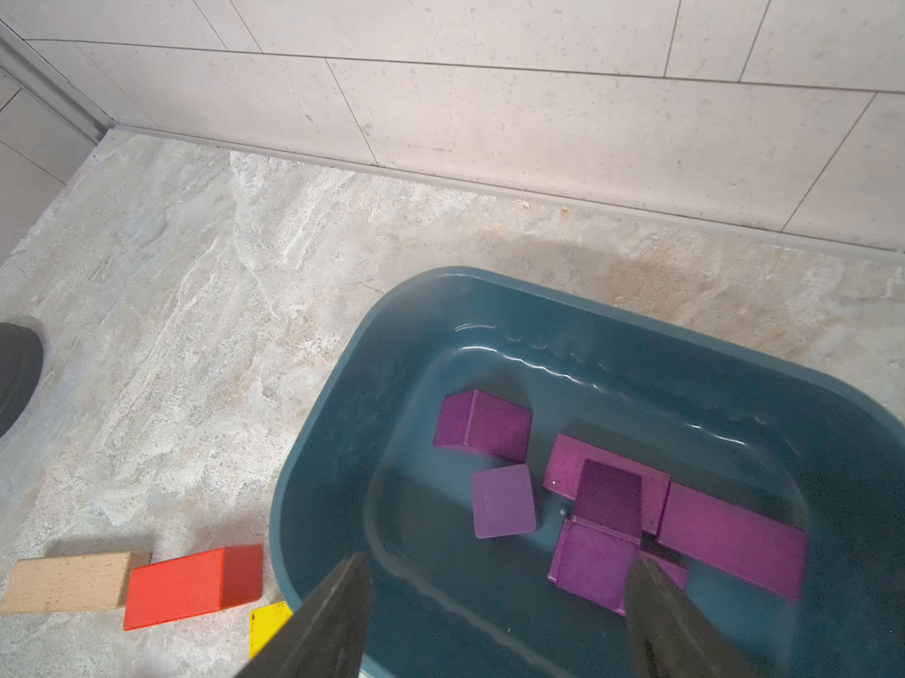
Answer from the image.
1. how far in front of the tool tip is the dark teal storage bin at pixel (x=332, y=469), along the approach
9.6 cm
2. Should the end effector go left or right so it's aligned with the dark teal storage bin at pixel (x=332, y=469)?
Left
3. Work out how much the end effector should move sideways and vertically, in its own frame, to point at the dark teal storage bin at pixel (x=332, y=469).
9.1 cm to the left / 5.8 cm down
